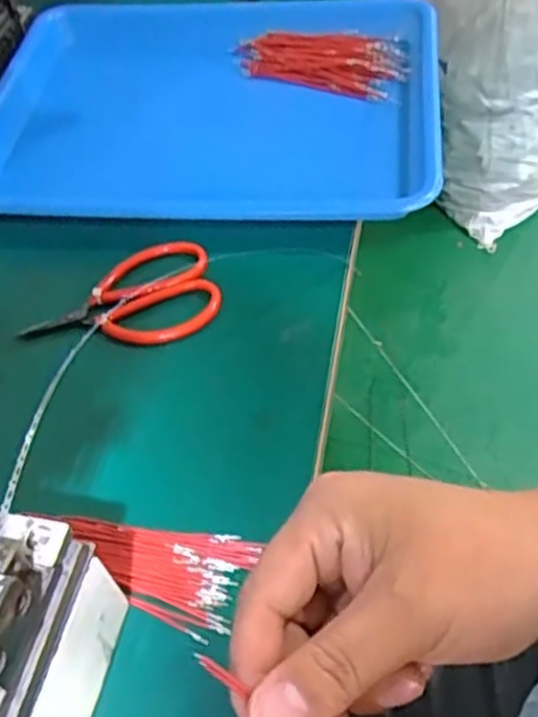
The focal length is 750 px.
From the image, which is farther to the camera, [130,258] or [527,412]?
[527,412]

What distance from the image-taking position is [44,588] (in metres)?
0.279

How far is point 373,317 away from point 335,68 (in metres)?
0.817

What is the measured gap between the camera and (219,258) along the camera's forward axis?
46.7 cm

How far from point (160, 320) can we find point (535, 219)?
1.186 meters

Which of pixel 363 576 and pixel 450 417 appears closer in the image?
pixel 363 576

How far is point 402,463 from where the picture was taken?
3.952 feet

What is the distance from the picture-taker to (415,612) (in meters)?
0.233

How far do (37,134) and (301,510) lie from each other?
16.10 inches

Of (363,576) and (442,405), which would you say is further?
(442,405)

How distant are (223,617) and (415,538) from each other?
12.9 cm

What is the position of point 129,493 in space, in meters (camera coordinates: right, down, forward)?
(-0.070, 0.068, 0.386)

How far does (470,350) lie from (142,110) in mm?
904

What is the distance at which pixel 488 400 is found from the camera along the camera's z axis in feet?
4.142

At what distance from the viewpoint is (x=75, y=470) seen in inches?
15.54

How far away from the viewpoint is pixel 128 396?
421mm

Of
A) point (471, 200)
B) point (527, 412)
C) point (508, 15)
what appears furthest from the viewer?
point (471, 200)

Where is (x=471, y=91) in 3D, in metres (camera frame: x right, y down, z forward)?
(0.343, -0.453, 1.250)

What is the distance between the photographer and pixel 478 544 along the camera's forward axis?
0.795 feet

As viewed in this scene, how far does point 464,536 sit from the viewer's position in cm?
24.4

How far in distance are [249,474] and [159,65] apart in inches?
14.33

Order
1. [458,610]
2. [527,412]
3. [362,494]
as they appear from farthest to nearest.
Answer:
1. [527,412]
2. [362,494]
3. [458,610]

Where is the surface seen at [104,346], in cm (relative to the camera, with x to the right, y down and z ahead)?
(-9.4, -0.7, 43.4)
